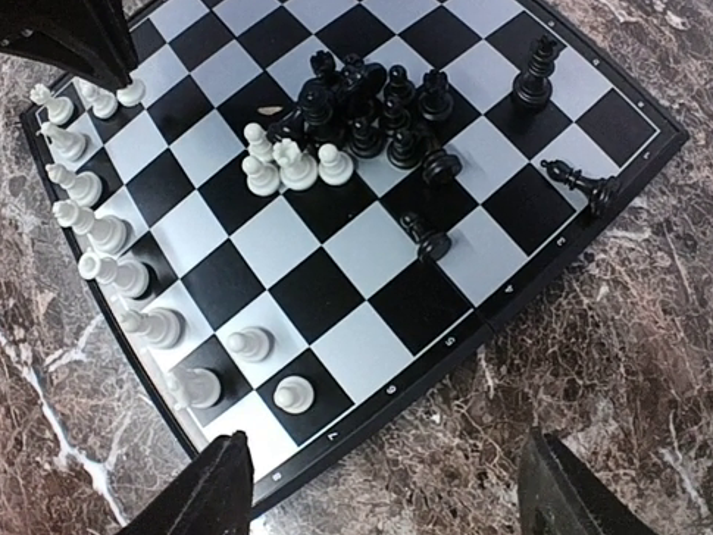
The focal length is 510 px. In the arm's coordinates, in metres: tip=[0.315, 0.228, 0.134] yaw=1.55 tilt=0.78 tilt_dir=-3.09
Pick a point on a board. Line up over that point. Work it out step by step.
Board: at (316, 265)
Going straight down, the gripper lands at: (405, 414)
Offset right in the image ≈ -0.038 m
Offset up in the image ≈ 0.065 m
Image right, in the arm's axes = (cos(yaw), sin(yaw)) = (cos(1.55), sin(1.55)) = (0.021, 1.000)
Image up, in the arm's axes = (-sin(yaw), cos(yaw)) = (-1.000, 0.021)
Move = offset right × image right + offset up × image up = -0.038 × (0.021, 1.000) + 0.065 × (-1.000, 0.021) = (-0.066, -0.037) m
Target = tip + move = (0.315, 0.228) + (-0.066, -0.037) = (0.249, 0.191) m
Length of the move = √((-0.066)² + (-0.037)²) = 0.076 m
Lined up before the move (within 0.02 m)? 0.076 ≥ 0.02, so no
